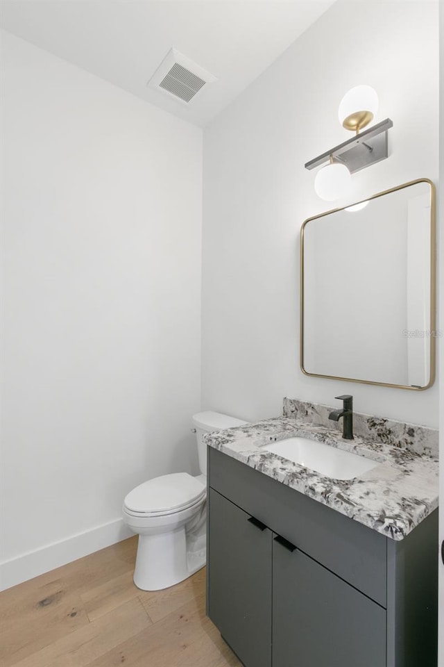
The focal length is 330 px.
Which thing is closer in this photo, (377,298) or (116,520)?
(377,298)

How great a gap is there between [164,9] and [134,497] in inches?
95.0

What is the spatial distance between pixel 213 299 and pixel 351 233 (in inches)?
43.8

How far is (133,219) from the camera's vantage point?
213 cm

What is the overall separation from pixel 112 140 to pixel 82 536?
2.39 m

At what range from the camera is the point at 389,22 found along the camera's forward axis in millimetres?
1316

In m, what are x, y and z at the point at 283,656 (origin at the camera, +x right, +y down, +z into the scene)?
(0.19, 1.00, 1.02)

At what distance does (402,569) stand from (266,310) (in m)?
1.34

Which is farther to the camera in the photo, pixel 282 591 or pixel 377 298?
pixel 377 298

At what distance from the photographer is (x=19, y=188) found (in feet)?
5.66

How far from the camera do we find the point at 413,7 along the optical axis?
124cm

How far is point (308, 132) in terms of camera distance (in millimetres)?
1650

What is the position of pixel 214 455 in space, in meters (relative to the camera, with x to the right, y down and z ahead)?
(-0.03, 0.50, 1.35)

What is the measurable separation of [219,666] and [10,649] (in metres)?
0.87

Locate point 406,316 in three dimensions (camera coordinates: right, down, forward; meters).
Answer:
(0.71, -0.07, 1.27)

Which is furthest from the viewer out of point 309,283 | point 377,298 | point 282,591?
point 309,283

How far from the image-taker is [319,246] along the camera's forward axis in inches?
62.5

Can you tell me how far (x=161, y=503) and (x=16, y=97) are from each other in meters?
2.23

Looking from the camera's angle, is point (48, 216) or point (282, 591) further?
point (48, 216)

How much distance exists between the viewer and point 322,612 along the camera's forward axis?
90 cm

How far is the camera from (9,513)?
1.69 metres

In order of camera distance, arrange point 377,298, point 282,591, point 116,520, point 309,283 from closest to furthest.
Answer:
point 282,591 < point 377,298 < point 309,283 < point 116,520

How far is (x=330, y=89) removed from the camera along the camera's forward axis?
1.55m
